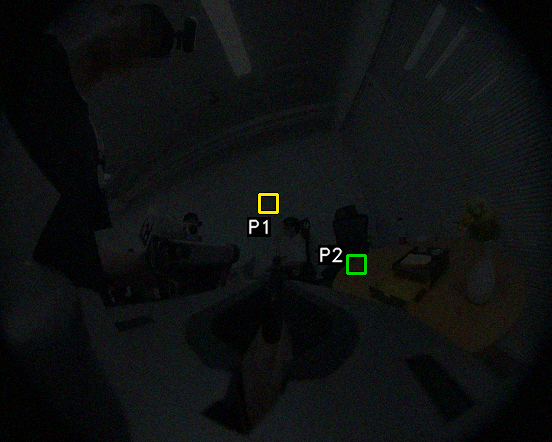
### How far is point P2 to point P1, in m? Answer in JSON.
{"answer_m": 1.65}

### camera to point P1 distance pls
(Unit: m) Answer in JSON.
{"answer_m": 2.17}

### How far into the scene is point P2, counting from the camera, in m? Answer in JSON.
{"answer_m": 0.79}

